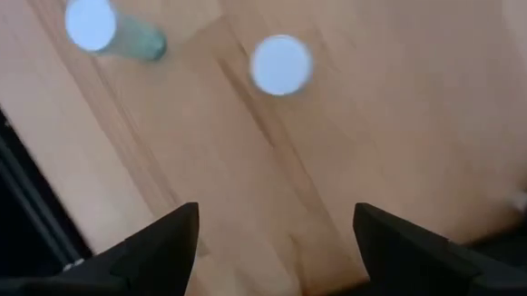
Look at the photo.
vertical aim offset for the white cap near (282, 60), gripper frame: 2.1 inches up
the white cap near (282, 60) approach-axis distance ahead of gripper: 1.7 inches
